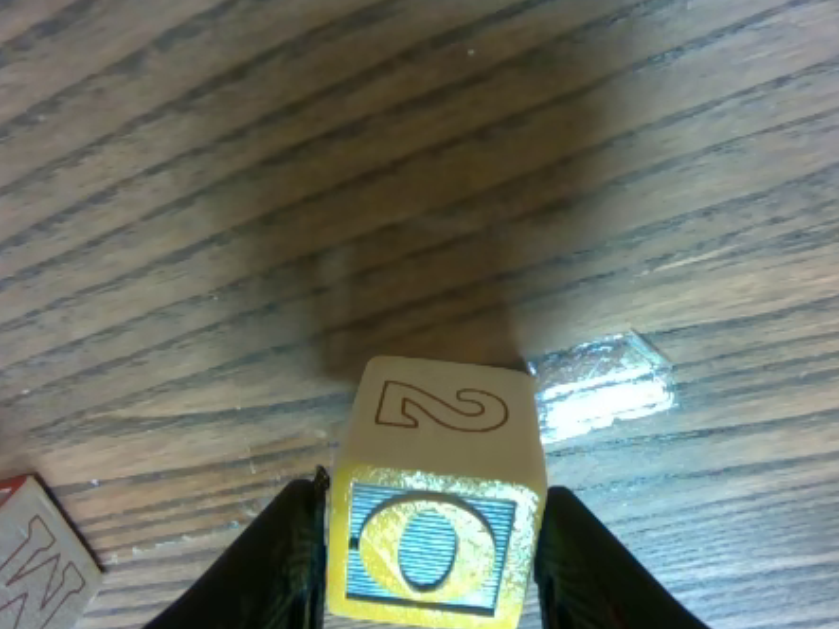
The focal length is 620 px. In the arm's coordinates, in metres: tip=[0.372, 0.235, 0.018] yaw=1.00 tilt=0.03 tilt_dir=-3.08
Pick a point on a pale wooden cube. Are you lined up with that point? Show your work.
Pale wooden cube: at (440, 474)
Spot straight below the gripper: (444, 516)
Gap right in the picture ≈ -0.001 m
Gap up in the picture ≈ 0.012 m
Picture right, in the arm's axes = (cos(yaw), sin(yaw)) = (cos(1.00), sin(1.00)) = (0.540, 0.841)
Picture up, in the arm's axes = (-sin(yaw), cos(yaw)) = (-0.841, 0.540)
Move = gap right × picture right + gap up × picture up = -0.001 × (0.540, 0.841) + 0.012 × (-0.841, 0.540) = (-0.011, 0.006) m
Goal = tip + move = (0.372, 0.235) + (-0.011, 0.006) = (0.361, 0.241) m
Length of the move = √((-0.011)² + 0.006²) = 0.013 m
Lined up (within 0.02 m)? 0.013 < 0.02, so yes
